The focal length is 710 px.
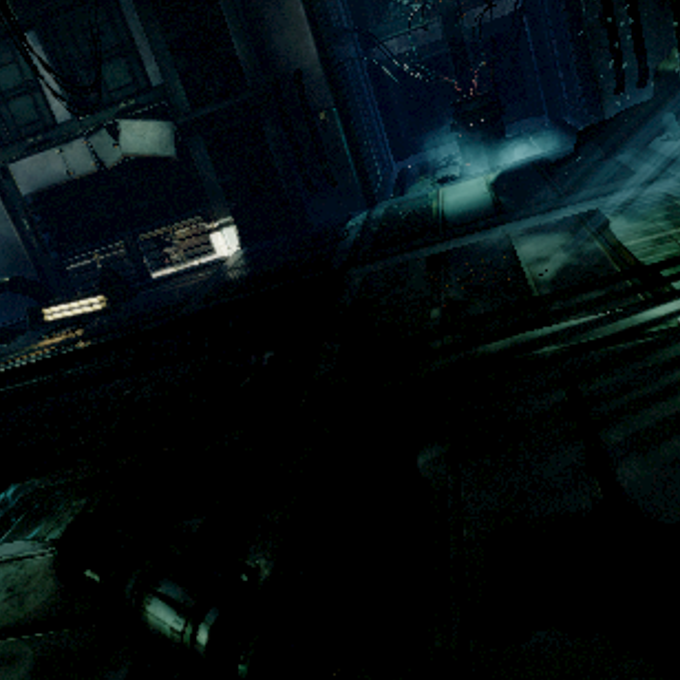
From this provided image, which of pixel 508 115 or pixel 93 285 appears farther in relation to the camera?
pixel 508 115

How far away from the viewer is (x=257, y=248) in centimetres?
1135

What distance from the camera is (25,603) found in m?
3.81

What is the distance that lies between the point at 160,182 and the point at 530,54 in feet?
24.5

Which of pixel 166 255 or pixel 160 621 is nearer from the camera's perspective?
pixel 160 621

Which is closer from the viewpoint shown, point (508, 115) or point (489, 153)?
point (489, 153)

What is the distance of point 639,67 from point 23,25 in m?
8.92

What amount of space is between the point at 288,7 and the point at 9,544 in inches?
347

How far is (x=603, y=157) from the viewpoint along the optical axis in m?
9.29

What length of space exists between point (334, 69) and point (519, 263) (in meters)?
5.81

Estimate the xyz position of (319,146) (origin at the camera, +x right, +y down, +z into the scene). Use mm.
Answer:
(-347, -2981, 10783)

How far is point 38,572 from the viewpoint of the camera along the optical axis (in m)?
4.07

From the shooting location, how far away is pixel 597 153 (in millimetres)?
9346

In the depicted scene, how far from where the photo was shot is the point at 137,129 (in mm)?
11368

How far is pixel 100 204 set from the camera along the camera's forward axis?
1222cm

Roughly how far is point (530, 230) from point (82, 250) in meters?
8.29

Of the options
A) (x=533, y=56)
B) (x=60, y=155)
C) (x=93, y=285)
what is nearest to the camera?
(x=60, y=155)

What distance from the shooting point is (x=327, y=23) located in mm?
11388

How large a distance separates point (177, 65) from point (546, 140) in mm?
6342

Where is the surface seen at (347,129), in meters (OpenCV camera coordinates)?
(0.09, -3.34, 11.08)

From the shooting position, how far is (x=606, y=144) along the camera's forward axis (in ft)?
30.1

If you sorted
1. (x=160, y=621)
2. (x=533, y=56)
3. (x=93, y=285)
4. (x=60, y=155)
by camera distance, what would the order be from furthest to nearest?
(x=533, y=56) > (x=93, y=285) > (x=60, y=155) > (x=160, y=621)

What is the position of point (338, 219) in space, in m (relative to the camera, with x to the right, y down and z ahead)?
(-0.05, -1.96, 11.34)
